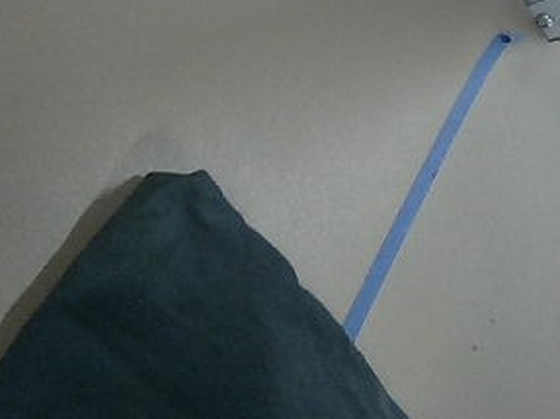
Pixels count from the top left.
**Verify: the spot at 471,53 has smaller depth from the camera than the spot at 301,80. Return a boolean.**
False

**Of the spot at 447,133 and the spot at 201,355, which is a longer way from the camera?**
The spot at 447,133.

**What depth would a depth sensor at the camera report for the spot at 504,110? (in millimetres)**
497mm.

